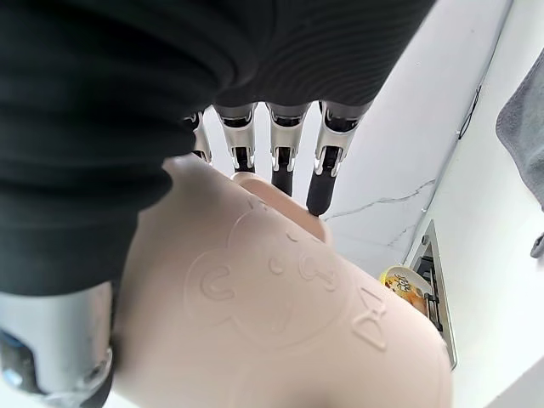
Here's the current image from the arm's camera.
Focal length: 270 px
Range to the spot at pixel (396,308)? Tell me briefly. Depth: 100 mm.
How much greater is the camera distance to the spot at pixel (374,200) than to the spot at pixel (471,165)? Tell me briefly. Looks like 278 mm.
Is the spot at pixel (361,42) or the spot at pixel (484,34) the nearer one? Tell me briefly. Should be the spot at pixel (361,42).
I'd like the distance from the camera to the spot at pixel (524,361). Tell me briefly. About 254 mm.
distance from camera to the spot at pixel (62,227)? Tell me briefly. Approximately 49 mm.
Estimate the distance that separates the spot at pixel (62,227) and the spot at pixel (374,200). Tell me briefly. ~846 mm
